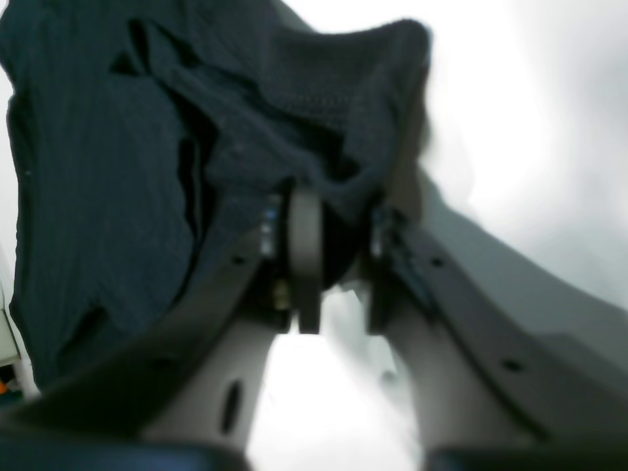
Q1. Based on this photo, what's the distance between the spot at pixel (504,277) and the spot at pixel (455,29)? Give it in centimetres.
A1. 6.7 cm

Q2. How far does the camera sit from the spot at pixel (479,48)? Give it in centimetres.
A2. 8.9 cm

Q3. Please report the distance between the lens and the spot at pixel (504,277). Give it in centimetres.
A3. 9.3 cm

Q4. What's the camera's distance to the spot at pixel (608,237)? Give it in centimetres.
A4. 7.6 cm

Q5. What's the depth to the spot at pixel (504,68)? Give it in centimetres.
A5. 8.6 cm

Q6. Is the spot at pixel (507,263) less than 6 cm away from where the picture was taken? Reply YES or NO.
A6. NO

